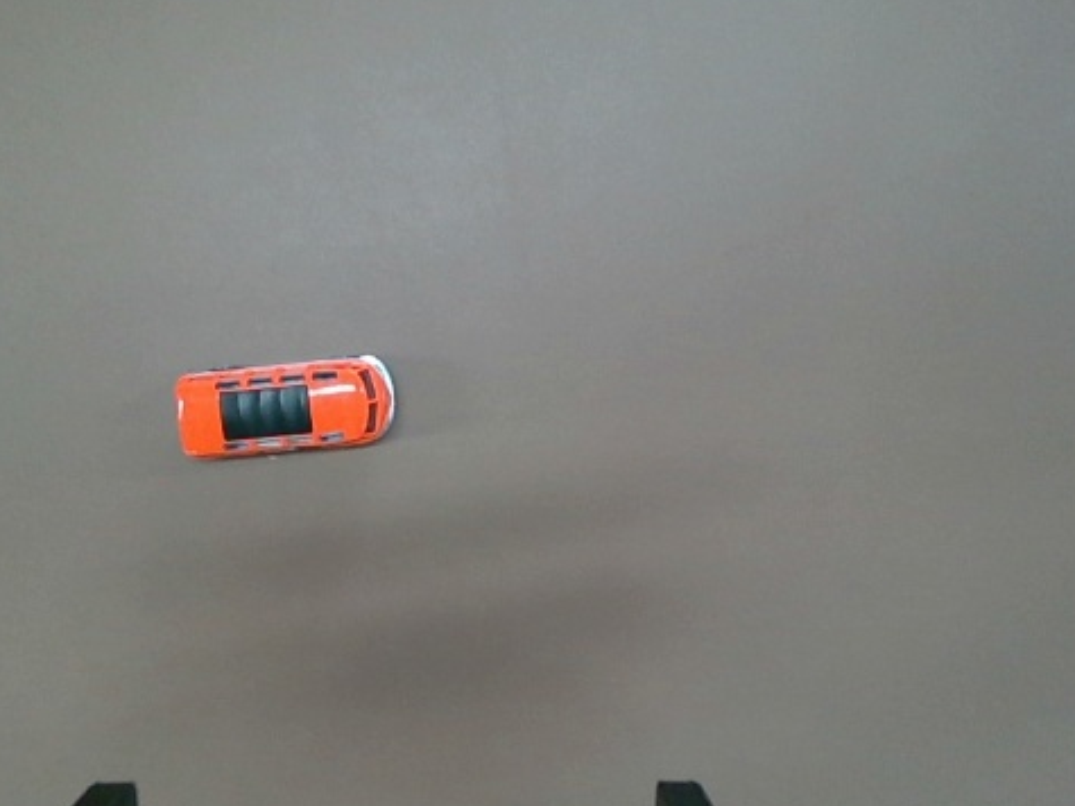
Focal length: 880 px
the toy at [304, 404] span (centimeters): 12.2
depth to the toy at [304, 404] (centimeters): 49.3
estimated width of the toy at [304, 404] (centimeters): 4.8
